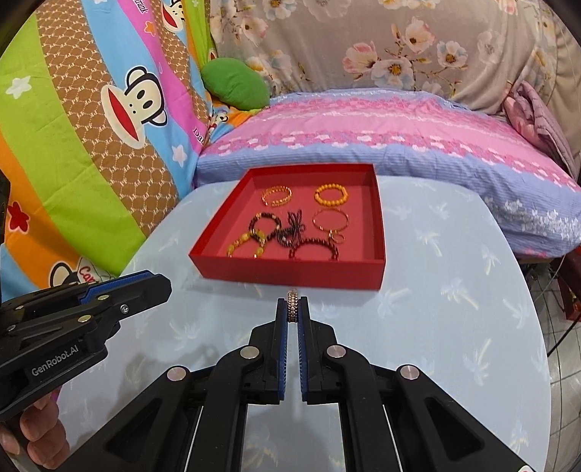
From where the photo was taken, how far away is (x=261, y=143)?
59.8cm

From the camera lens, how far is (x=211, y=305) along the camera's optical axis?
28.2cm

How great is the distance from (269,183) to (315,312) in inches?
11.73

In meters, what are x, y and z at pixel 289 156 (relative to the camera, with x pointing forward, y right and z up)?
(0.525, -0.002, 0.185)

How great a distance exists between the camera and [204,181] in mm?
616

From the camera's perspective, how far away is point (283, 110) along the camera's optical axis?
2.913 ft

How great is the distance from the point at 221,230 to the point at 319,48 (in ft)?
3.56

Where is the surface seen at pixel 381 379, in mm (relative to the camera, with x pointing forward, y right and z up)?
(68, 32, -50)

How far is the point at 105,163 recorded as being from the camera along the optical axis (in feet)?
1.16

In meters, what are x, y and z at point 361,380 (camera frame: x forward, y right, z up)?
(0.062, 0.022, -0.045)

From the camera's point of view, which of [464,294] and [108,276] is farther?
[108,276]

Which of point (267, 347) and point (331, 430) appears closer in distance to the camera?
point (267, 347)

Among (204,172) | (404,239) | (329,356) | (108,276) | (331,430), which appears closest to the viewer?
(329,356)

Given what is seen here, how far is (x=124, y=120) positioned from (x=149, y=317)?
419mm

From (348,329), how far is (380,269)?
72 mm

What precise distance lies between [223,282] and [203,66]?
967 millimetres

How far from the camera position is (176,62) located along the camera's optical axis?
1.761ft

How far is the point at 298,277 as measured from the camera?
26.6 cm

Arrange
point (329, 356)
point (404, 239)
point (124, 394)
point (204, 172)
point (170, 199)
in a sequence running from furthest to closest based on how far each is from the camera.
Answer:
point (204, 172) > point (170, 199) > point (404, 239) > point (124, 394) > point (329, 356)

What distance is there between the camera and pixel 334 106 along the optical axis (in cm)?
84.0

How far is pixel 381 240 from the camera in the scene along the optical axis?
0.26 metres

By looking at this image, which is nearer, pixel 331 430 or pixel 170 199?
pixel 331 430

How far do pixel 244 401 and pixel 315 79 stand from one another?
1311 mm
